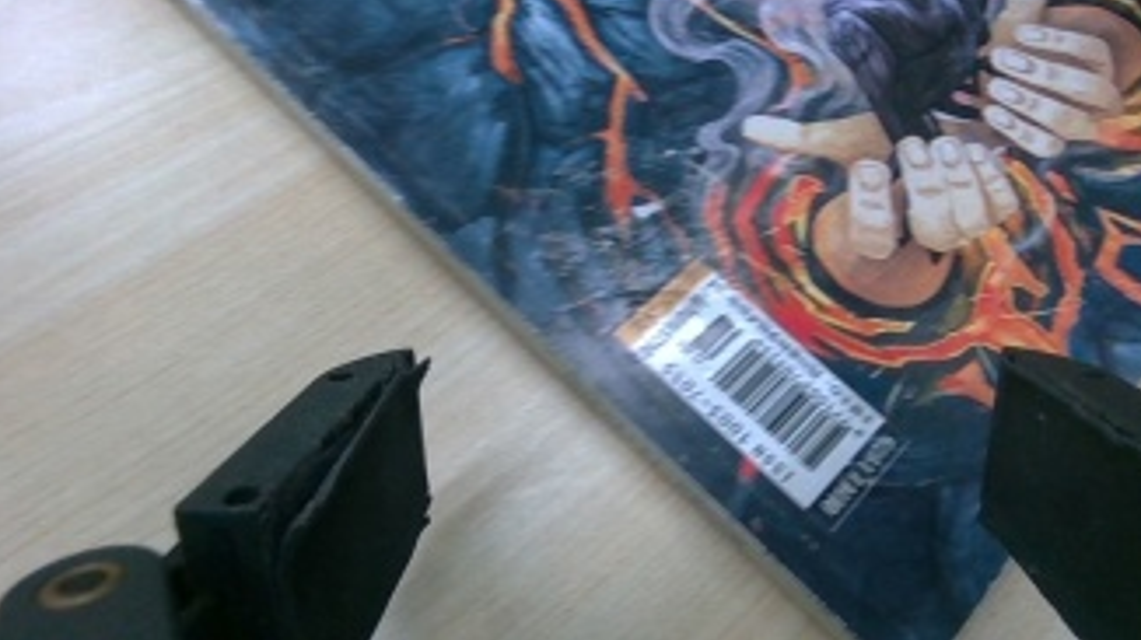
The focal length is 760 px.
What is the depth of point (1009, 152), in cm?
14.6
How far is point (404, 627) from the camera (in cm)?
10.6
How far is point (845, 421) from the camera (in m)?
0.121
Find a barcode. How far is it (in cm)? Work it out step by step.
Location: (764, 396)
Endpoints: (656, 293), (847, 467)
Apparent span = sqrt((847 - 656)**2 + (467 - 293)**2) = 258 px
True span ~ 4.2 cm
Depth = focal length * true span / apparent span = 760 * 4.2 / 258 = 12.4 cm
